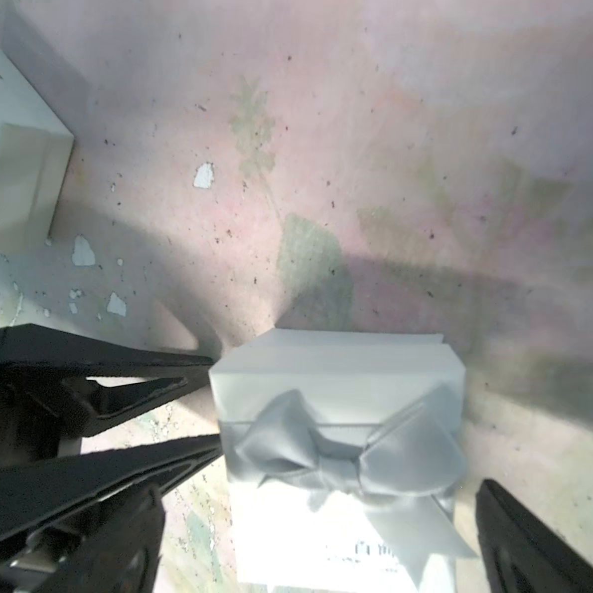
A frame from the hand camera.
Operator: Look at the bow at <408, 465>: is the box at <9, 178> to its left or its right in the photo?
Robot: Left.
Operator: Relative to where the box at <9, 178> is in the frame, is the bow at <408, 465> up or down?
Robot: Down.
Operator: Advancing 4.8 centimeters: do the gripper fingertips stop short of the box at <9, 178>? Return a boolean.
Robot: True
Operator: If the robot picked up the box at <9, 178> and set it down at the bow at <408, 465>, would the object move farther from the camera or closer to the camera?
Robot: Closer.
